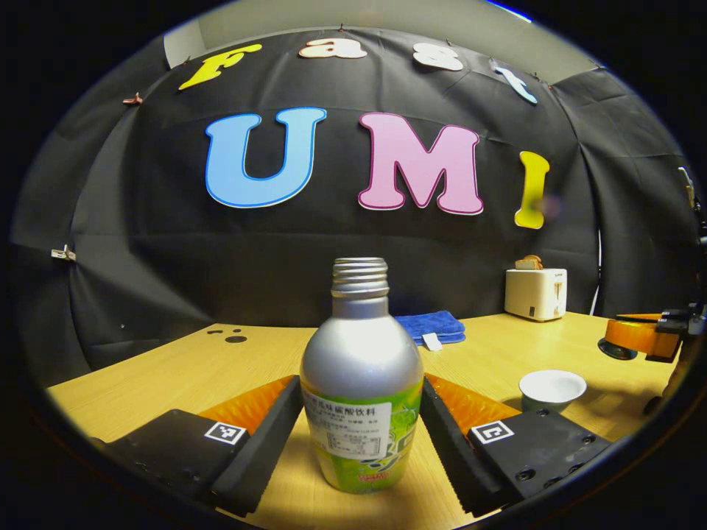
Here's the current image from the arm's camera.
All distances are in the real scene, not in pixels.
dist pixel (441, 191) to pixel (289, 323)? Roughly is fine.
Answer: 57cm
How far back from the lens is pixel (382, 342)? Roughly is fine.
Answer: 10cm
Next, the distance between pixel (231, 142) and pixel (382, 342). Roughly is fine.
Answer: 65cm
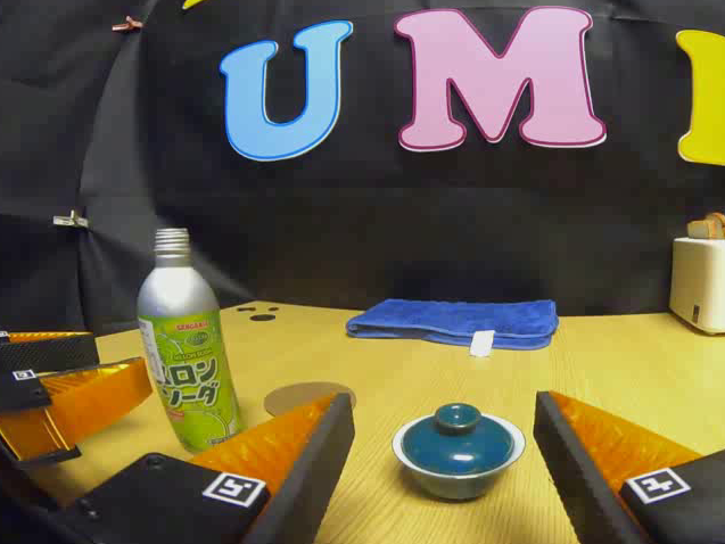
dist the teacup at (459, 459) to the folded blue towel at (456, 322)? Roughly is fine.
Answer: 46cm
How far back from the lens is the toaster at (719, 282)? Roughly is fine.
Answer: 35cm
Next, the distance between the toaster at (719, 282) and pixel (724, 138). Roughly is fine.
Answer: 34cm
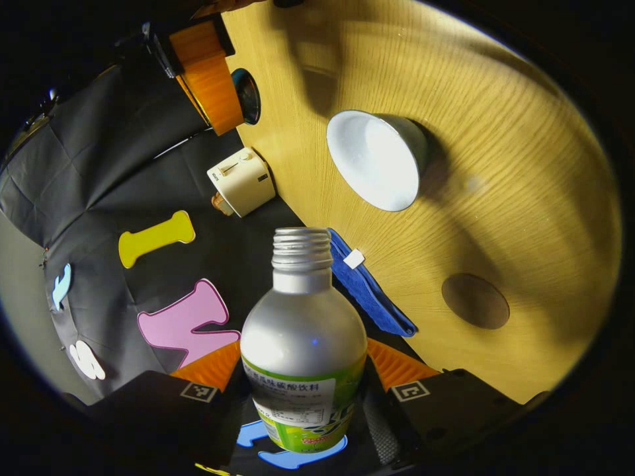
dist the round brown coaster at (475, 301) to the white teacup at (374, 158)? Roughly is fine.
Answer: 22cm
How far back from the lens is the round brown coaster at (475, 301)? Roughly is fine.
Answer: 19cm
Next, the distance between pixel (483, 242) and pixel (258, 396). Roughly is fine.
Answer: 21cm
